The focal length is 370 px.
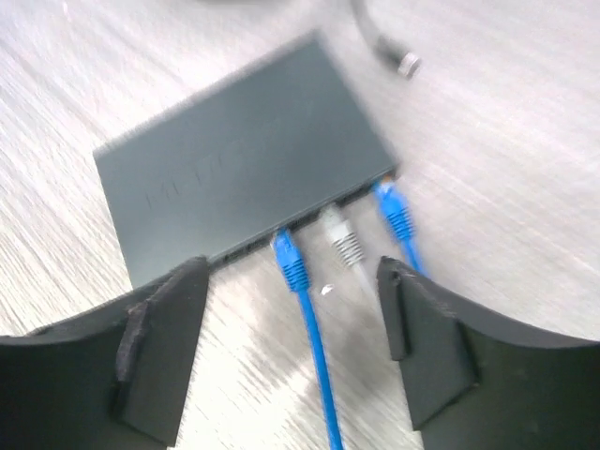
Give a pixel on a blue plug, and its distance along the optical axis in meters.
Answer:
[289,258], 0.193 meters

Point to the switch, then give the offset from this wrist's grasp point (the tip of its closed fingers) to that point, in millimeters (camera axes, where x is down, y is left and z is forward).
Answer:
(244,178), offset (-43, 29, 52)

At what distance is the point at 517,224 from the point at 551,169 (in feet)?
0.120

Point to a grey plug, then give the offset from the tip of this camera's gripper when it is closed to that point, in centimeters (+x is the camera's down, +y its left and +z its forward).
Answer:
[342, 238], offset (-1.1, -2.4, 4.1)

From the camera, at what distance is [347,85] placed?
7.99 inches

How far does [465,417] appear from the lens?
76mm

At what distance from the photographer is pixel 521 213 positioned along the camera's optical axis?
0.632ft

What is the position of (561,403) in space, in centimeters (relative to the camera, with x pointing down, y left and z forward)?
(2.6, -3.7, 5.2)

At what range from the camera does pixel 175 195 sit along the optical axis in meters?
0.207

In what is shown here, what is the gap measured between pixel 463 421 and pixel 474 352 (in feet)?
0.059

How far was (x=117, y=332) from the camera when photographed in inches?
2.97

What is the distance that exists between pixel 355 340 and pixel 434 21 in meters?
0.202

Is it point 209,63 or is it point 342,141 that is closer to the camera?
point 342,141

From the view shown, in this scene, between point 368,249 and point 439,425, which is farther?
point 368,249

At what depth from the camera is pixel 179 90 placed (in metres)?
0.256

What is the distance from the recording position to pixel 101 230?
0.241 m

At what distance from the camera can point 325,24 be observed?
246 millimetres

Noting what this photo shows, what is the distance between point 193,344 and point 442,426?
0.271 ft

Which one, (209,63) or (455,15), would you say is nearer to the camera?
(455,15)

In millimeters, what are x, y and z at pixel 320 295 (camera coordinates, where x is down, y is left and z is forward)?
(39, -10, 202)
